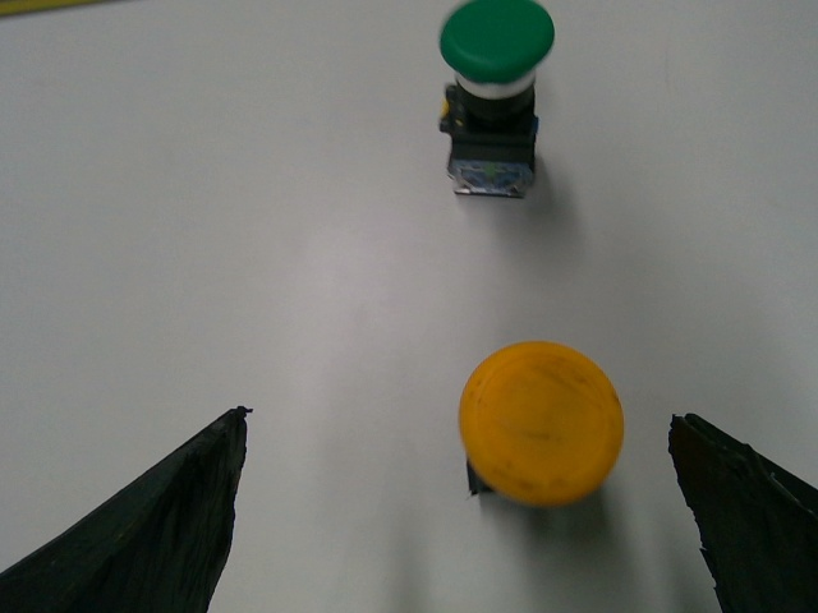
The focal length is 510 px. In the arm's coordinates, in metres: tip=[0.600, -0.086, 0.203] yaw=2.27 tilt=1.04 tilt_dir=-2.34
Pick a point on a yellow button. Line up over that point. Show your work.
Yellow button: at (541, 409)
Spot straight below the gripper: (458, 454)
Gap right in the image ≈ 0.020 m
Gap up in the image ≈ 0.010 m
Image right, in the arm's axes = (cos(yaw), sin(yaw)) = (cos(2.27), sin(2.27)) = (-0.644, 0.765)
Image up, in the arm's axes = (-sin(yaw), cos(yaw)) = (-0.765, -0.644)
Move = gap right × image right + gap up × image up = 0.020 × (-0.644, 0.765) + 0.010 × (-0.765, -0.644) = (-0.021, 0.009) m
Goal = tip + move = (0.600, -0.086) + (-0.021, 0.009) = (0.579, -0.077) m
Length of the move = √((-0.021)² + 0.009²) = 0.023 m
Already lined up (within 0.02 m)? 0.023 ≥ 0.02, so no
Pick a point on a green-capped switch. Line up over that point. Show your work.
Green-capped switch: at (495, 41)
Spot straight below the gripper: (458, 454)
Gap right in the image ≈ 0.018 m
Gap up in the image ≈ 0.133 m
Image right, in the arm's axes = (cos(yaw), sin(yaw)) = (cos(2.27), sin(2.27)) = (-0.644, 0.765)
Image up, in the arm's axes = (-sin(yaw), cos(yaw)) = (-0.765, -0.644)
Move = gap right × image right + gap up × image up = 0.018 × (-0.644, 0.765) + 0.133 × (-0.765, -0.644) = (-0.113, -0.072) m
Goal = tip + move = (0.600, -0.086) + (-0.113, -0.072) = (0.487, -0.158) m
Length of the move = √((-0.113)² + (-0.072)²) = 0.134 m
Already lined up (within 0.02 m)? 0.134 ≥ 0.02, so no
